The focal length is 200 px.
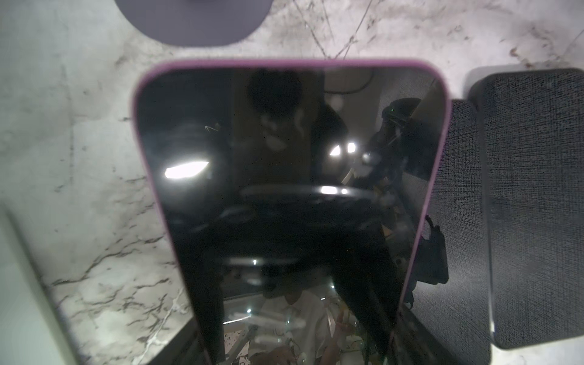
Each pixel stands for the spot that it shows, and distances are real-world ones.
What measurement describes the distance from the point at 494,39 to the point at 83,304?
10.28 inches

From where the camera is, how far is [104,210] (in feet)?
0.332

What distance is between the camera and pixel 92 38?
0.100 metres

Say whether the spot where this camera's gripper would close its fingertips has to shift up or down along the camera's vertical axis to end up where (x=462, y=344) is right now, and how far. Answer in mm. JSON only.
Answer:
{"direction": "down", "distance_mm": 30}

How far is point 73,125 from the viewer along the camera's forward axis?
0.326 feet

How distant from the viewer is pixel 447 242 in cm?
11.0

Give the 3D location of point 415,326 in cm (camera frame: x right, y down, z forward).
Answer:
(3.9, 4.5, 7.0)

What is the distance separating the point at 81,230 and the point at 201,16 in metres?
0.116

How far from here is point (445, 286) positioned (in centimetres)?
11.0

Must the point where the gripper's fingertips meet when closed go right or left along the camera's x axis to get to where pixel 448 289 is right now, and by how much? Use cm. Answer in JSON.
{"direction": "right", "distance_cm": 8.1}

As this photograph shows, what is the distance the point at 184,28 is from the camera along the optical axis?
0.103m

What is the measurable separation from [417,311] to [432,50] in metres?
0.136

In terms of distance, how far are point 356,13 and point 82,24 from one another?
0.138 metres

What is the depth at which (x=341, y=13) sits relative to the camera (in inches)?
4.39

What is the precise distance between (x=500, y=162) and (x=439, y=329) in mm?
91

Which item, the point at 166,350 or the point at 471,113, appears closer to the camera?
the point at 166,350

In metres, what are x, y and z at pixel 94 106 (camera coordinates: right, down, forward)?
(-0.101, -0.037, 0.100)

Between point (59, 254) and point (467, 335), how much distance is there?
0.216 metres

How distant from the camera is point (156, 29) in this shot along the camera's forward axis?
10.2cm

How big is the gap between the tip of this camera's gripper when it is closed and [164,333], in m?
0.073

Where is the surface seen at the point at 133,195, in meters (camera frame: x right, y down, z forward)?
(-0.084, 0.004, 0.102)

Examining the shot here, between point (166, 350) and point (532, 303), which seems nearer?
point (166, 350)

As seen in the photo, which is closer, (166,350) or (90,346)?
(166,350)

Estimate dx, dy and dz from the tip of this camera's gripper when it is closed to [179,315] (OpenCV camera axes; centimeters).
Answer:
(-6.2, 1.1, 1.1)

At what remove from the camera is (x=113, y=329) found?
0.335ft
